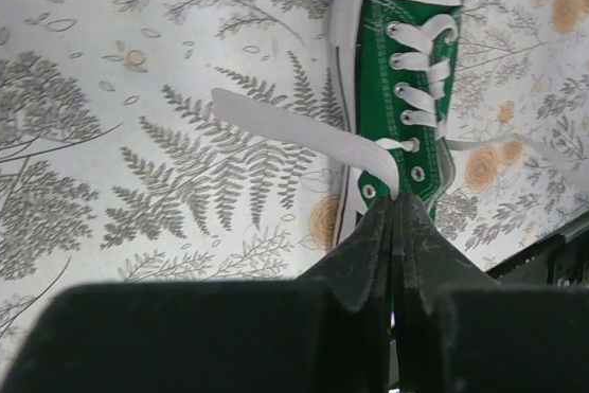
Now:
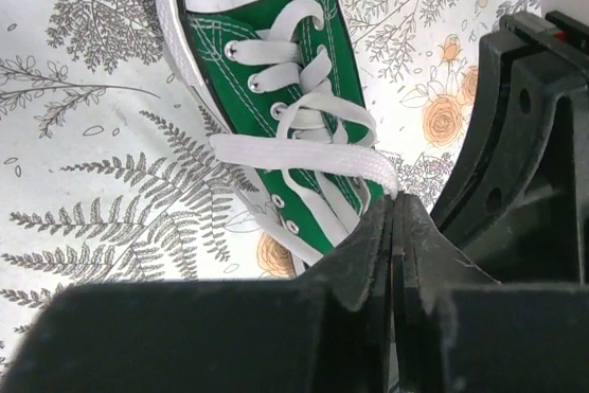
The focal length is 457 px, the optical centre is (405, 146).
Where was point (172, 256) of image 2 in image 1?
[251, 183]
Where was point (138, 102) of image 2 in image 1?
[290, 43]
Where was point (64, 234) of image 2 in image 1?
[189, 122]
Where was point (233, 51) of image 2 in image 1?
[393, 29]
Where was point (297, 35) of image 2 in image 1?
[436, 39]
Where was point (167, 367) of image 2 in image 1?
on the gripper
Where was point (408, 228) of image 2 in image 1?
on the gripper
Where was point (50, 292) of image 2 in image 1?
[154, 168]
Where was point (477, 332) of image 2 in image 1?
on the gripper
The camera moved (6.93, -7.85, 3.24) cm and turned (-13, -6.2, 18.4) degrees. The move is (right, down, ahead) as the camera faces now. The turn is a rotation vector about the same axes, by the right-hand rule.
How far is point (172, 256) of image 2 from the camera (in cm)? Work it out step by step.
Same point in image 1: (251, 183)
Lens distortion: small
Without the rotation = (251, 183) rotated by (13, 6.2, -18.4) degrees = (307, 119)
Parallax in y = 119 − 256 = -137 px
Pixels from centre = 119 − 146 = -27 px
Depth = (focal length × move down − pixels from centre × move ahead) ÷ parallax = (457 × (-7.85) − (-27) × 3.24) ÷ (-137) = (-3587.45 − (-87.48)) ÷ (-137) = -3499.97 ÷ (-137) = 25.5 cm
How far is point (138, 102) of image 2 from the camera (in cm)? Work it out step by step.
Same point in image 1: (290, 43)
Lens distortion: small
Without the rotation = (290, 43) rotated by (13, 6.2, -18.4) degrees = (290, -31)
Parallax in x = 290 − 138 = 152 px
Pixels from centre = 290 − 405 = -115 px
Depth = (focal length × move right − pixels from centre × move ahead) ÷ parallax = (457 × 6.93 − (-115) × 3.24) ÷ 152 = (3167.01 − (-372.6)) ÷ 152 = 3539.61 ÷ 152 = 23.3 cm
